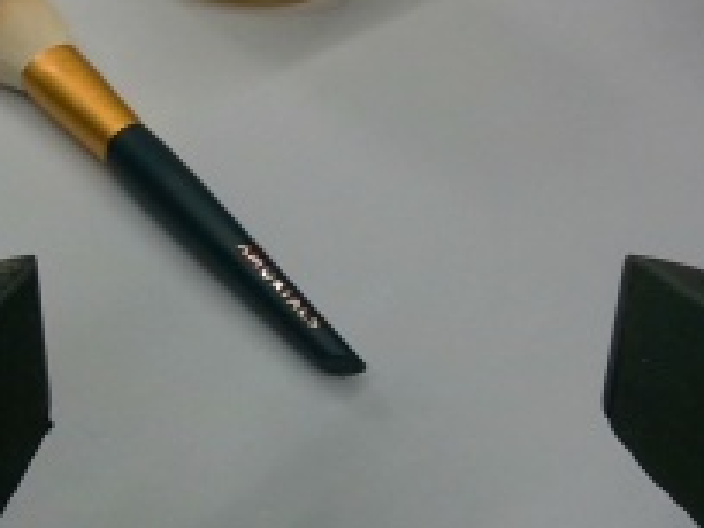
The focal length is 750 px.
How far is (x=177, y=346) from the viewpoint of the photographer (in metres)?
0.19

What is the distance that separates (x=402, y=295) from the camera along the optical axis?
214mm

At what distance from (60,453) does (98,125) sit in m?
0.10

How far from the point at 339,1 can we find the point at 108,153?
0.14m

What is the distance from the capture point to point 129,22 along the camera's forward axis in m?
0.28

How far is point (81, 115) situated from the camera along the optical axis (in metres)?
0.22

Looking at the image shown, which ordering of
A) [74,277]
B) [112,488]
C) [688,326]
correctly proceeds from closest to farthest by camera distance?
[688,326] → [112,488] → [74,277]

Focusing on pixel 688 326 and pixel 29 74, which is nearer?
pixel 688 326

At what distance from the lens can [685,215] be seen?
0.838ft

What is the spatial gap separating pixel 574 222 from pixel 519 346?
5.6 centimetres

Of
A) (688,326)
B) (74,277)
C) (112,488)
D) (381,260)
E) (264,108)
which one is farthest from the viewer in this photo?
(264,108)

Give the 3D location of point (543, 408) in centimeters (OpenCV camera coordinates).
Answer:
(4.8, 3.7, 19.7)

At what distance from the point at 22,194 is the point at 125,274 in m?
0.04

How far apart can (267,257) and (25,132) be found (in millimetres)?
96

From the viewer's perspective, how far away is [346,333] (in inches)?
7.92

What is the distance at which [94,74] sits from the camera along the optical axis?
0.762 feet

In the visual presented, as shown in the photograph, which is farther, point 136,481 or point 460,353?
point 460,353

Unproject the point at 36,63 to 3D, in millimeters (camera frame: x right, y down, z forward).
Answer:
(-101, -64, 229)

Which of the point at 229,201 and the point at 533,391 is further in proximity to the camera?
the point at 229,201

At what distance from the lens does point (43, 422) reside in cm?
9.4

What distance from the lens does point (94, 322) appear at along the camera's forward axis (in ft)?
0.62

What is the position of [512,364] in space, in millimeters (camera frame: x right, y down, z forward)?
(42, 26, 204)

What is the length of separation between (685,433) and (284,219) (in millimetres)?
150
